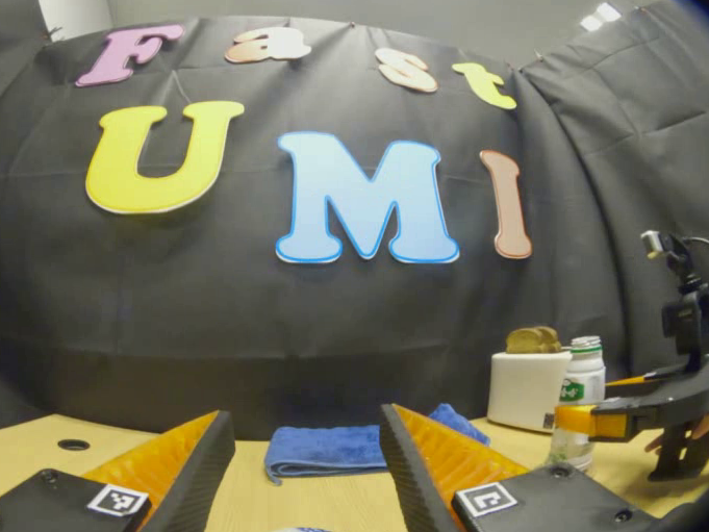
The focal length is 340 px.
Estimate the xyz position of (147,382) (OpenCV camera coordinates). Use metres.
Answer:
(-0.364, 0.241, 0.477)

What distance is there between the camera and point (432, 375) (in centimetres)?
62.3

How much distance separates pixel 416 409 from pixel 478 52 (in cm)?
151.9

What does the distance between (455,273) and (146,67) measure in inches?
40.60

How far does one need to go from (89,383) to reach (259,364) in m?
0.349

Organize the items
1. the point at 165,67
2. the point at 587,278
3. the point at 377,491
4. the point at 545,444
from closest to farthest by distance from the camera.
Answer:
1. the point at 377,491
2. the point at 545,444
3. the point at 165,67
4. the point at 587,278

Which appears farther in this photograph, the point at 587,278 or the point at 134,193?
the point at 587,278

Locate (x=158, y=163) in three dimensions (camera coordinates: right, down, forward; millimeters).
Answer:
(-404, -251, 582)

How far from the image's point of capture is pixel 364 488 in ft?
1.160

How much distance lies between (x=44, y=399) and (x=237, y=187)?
667 mm

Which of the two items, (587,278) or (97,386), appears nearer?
(97,386)

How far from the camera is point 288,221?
622 mm

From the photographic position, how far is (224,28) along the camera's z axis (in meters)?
0.762

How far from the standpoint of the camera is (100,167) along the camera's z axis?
53.0cm

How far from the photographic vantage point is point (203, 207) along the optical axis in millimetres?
581

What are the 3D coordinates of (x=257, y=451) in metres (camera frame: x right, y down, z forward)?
(-0.155, 0.369, 0.478)

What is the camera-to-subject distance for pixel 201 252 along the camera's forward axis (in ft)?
1.830

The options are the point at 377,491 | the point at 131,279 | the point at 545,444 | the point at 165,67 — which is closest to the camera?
the point at 377,491

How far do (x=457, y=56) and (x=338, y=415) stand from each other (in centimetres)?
135.0

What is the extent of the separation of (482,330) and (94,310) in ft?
2.572

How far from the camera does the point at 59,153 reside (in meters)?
0.501

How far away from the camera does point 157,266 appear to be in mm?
526
